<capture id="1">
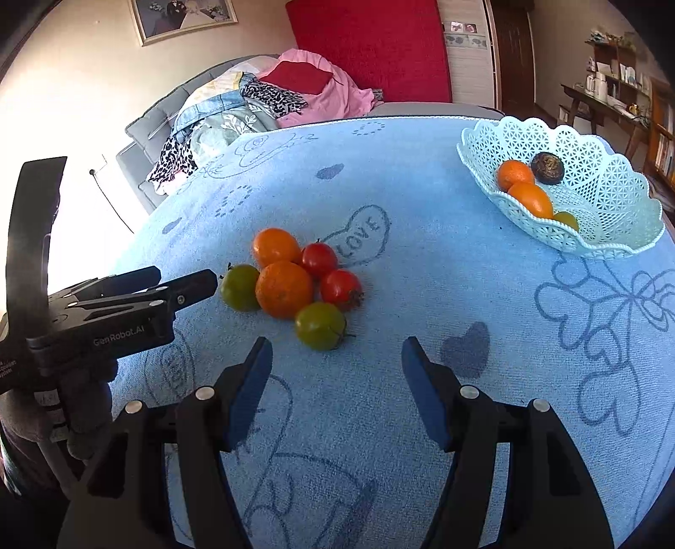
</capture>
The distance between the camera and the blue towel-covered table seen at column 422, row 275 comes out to 17.7 centimeters.
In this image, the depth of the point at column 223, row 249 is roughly 24.9 centimeters.
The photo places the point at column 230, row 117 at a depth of 88.8 centimeters.
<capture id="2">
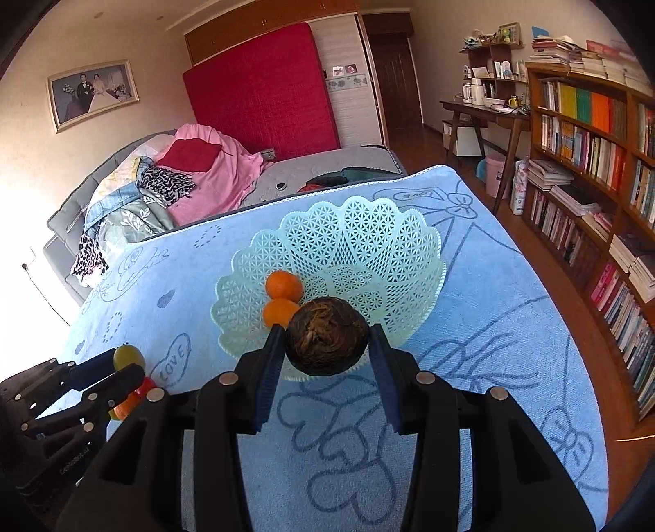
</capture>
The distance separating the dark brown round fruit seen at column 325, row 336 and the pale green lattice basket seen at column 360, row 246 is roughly 19.5 centimeters.
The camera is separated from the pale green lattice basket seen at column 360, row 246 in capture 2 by 29.1 centimeters.
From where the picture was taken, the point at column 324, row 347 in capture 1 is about 14.8 centimeters away.
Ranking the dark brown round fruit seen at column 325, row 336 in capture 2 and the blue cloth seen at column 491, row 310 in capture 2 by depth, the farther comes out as the blue cloth.
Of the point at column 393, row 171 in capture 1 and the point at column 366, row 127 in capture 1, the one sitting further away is the point at column 366, row 127 in capture 1.
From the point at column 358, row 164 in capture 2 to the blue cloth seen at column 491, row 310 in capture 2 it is 164.5 centimeters.
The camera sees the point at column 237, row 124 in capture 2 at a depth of 267.4 centimeters.
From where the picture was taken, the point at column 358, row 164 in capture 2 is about 165.2 centimeters away.
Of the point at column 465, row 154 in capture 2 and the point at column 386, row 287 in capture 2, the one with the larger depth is the point at column 465, row 154 in capture 2.
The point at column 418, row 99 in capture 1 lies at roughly 230.7 centimeters from the camera.
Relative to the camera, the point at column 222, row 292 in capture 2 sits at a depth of 24.0 centimeters.
